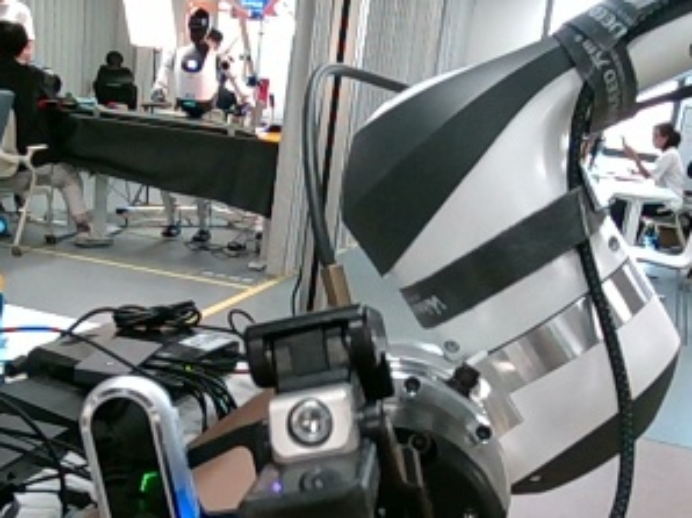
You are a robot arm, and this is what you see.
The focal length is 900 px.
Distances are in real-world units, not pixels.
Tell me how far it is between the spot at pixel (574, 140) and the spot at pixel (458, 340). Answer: about 0.107 m
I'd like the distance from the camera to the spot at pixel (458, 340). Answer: about 0.417 m
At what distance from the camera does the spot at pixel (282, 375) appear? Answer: about 0.216 m
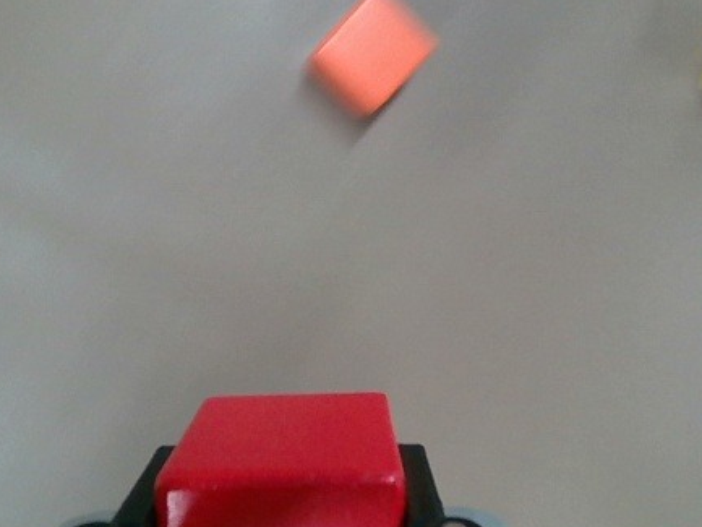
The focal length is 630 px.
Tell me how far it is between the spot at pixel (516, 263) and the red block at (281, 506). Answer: about 0.350 m
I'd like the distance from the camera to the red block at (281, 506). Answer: about 0.122 m
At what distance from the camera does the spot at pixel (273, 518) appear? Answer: about 0.122 m
